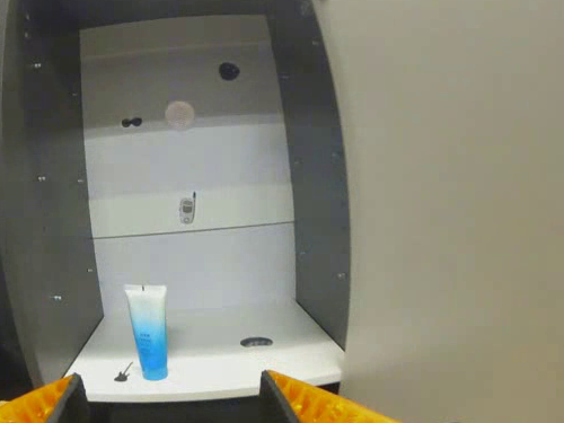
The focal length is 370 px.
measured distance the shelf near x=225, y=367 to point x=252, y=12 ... 663 mm
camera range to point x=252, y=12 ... 597 mm
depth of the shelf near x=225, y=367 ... 398 mm
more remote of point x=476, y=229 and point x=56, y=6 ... point x=56, y=6
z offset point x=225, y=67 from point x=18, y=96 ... 309 mm
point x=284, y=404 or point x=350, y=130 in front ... point x=284, y=404
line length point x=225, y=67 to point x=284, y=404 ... 625 mm
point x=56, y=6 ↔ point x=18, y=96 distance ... 239 mm
